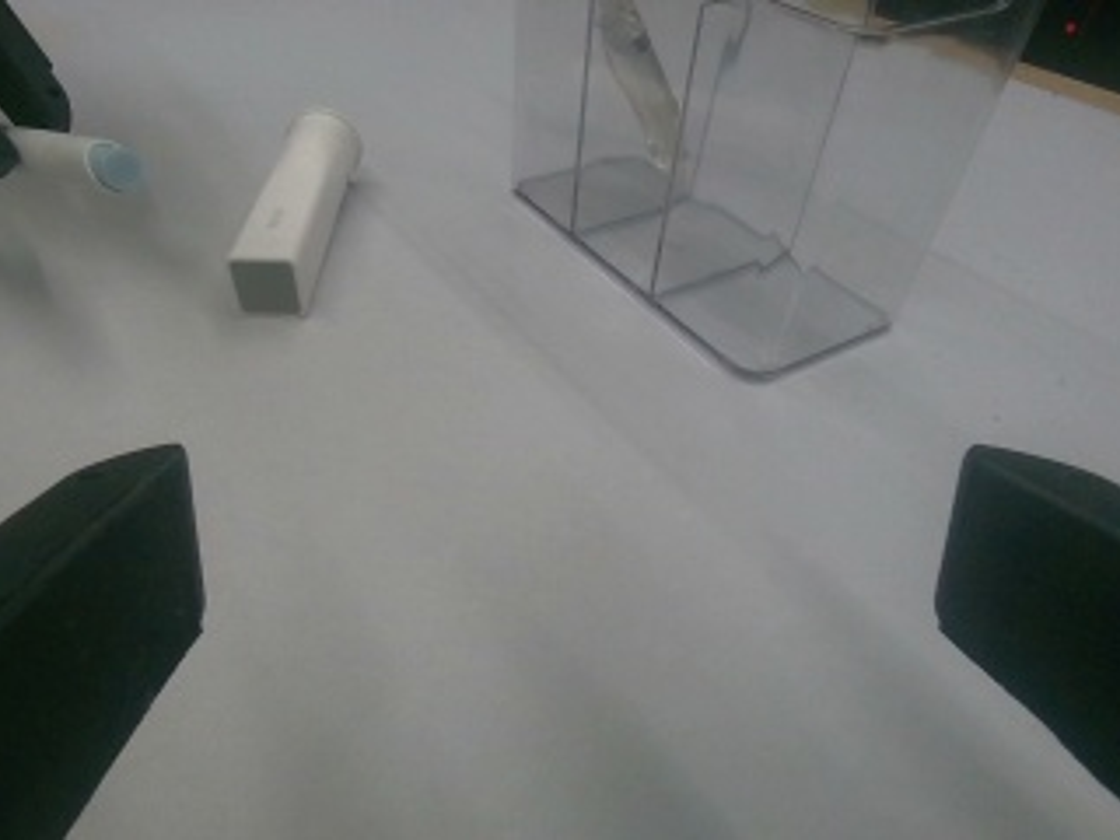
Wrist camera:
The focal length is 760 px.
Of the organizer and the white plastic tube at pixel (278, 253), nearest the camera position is the organizer.
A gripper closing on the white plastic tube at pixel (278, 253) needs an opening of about 0.9 in.
